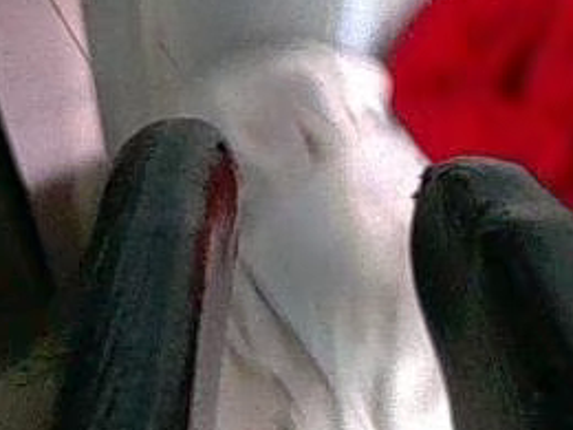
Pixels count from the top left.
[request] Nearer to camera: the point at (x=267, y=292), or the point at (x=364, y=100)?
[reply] The point at (x=267, y=292).
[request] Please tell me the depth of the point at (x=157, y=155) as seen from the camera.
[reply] 86mm.
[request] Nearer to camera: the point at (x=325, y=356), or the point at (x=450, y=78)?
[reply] The point at (x=325, y=356).
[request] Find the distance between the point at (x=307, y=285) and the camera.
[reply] 209mm.
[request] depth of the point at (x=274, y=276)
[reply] 211mm.
